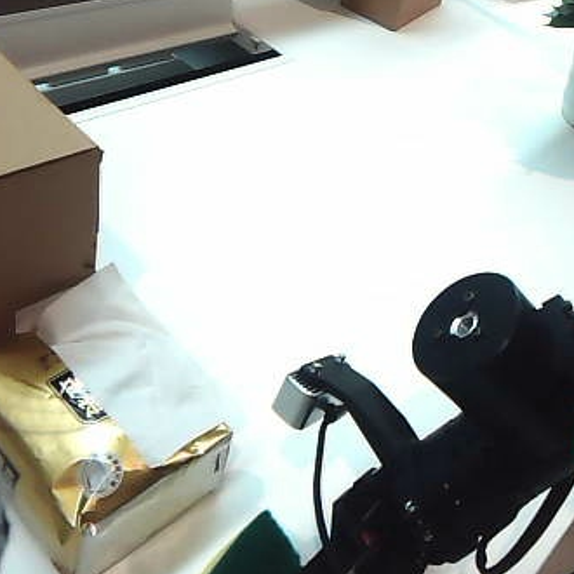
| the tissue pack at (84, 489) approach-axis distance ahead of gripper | 22 cm |
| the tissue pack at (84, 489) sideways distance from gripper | left 15 cm |
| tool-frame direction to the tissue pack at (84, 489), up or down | down |
